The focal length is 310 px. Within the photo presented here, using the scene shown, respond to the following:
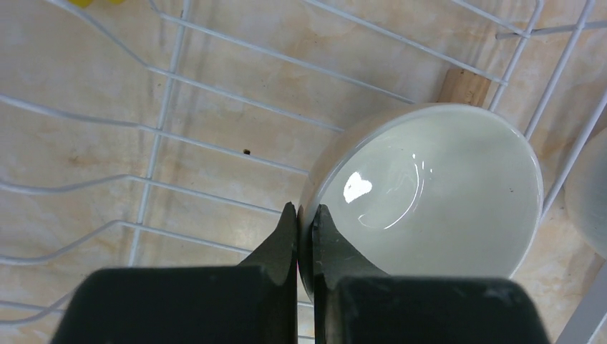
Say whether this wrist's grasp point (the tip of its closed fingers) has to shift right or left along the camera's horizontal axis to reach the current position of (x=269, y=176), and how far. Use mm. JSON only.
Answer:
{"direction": "left", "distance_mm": 27}

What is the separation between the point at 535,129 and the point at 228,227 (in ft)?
0.790

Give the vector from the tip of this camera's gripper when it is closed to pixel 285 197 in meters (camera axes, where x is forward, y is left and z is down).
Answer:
(0.070, 0.016, -0.001)

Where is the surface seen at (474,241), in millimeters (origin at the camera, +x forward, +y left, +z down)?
(166, -90, 38)

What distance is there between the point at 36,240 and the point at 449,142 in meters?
0.264

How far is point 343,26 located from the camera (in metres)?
0.193

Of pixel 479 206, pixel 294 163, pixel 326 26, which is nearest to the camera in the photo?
pixel 479 206

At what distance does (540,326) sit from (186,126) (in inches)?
7.82

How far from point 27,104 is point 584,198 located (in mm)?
358

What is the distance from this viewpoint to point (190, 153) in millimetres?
201

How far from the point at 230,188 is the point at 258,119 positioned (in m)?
0.051

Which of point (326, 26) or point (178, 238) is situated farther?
point (178, 238)

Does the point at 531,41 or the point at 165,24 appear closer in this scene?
the point at 165,24

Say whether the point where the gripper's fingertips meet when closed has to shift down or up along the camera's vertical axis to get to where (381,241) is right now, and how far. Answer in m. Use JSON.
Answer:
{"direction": "down", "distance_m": 0.022}

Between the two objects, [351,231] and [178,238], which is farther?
[178,238]

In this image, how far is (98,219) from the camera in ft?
0.670

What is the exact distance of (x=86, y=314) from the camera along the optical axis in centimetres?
3.2

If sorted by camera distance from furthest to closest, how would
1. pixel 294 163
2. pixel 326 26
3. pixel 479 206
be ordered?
pixel 294 163
pixel 326 26
pixel 479 206

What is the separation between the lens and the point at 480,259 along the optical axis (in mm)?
162

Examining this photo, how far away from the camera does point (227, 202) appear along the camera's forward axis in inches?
8.42

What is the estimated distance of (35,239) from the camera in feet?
0.662

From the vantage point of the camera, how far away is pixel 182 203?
0.687ft

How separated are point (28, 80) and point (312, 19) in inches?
6.68

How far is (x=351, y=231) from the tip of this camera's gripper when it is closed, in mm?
45

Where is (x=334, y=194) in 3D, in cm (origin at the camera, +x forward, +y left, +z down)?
(17.4, -1.5, 1.3)

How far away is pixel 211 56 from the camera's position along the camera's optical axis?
0.614 ft

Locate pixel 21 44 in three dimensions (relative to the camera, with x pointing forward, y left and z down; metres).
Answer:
(0.171, 0.160, -0.071)
